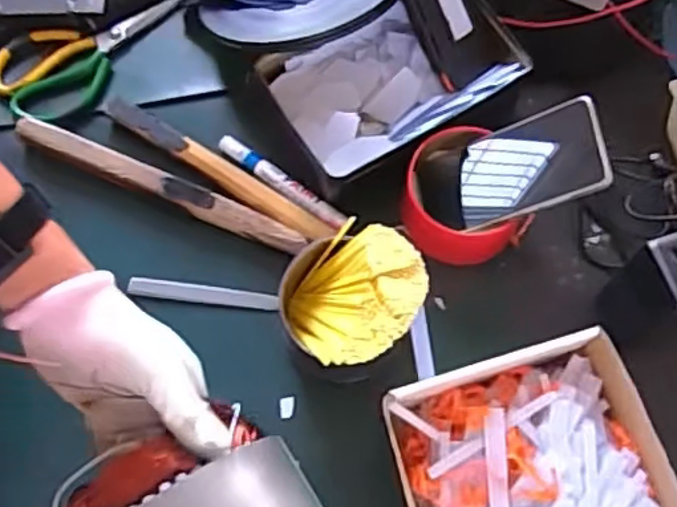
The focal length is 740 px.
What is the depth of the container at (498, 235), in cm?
63.9
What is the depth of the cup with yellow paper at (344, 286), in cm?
57.3
